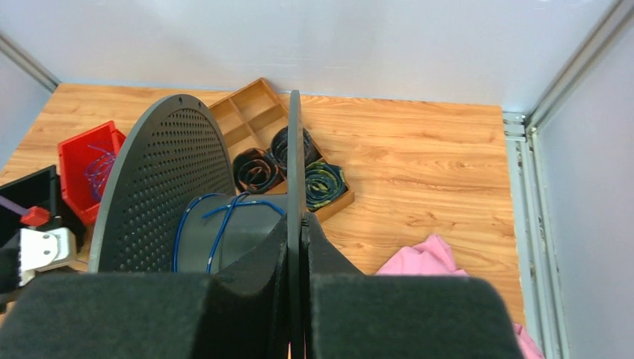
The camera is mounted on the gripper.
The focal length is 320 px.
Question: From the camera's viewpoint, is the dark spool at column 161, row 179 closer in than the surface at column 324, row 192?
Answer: Yes

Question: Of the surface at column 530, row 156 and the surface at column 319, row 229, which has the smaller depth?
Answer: The surface at column 319, row 229

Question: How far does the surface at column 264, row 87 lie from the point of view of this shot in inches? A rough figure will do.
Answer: About 29 inches

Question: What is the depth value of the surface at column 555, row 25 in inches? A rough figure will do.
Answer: About 20 inches

